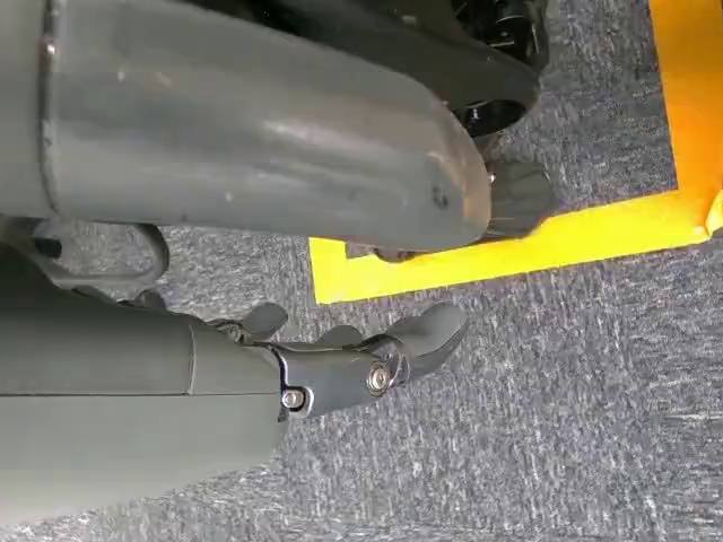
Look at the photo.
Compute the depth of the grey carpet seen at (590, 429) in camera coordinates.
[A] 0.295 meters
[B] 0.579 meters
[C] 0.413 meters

[B]

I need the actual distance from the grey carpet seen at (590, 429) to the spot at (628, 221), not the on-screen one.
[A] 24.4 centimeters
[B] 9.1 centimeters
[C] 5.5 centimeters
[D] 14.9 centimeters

[A]

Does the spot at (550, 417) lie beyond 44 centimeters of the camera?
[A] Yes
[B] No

[A]

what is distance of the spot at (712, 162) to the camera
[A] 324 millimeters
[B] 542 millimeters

[B]

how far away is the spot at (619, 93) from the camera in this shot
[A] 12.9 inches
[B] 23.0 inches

[B]

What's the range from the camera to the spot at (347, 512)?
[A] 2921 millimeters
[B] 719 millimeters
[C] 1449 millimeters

[B]

